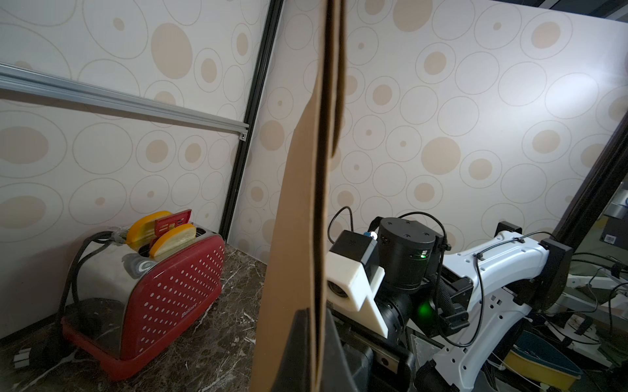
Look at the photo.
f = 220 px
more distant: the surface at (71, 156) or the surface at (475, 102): the surface at (475, 102)
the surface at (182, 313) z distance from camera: 47.2cm
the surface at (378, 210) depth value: 74.6cm
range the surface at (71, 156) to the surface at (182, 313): 35.6cm
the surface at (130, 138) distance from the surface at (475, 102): 89.6cm
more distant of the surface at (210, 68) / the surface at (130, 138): the surface at (210, 68)
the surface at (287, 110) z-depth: 80.1cm
